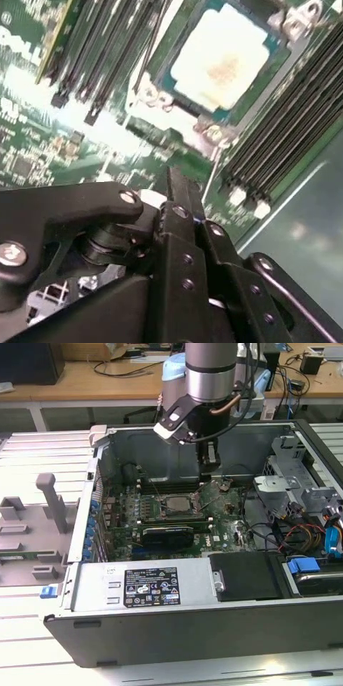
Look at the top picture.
Could you tell me the width of the cpu at x=223, y=57 (meters)? Probably around 0.044 metres.
The cpu at x=223, y=57 — depth (meters)? Close to 0.190 metres.
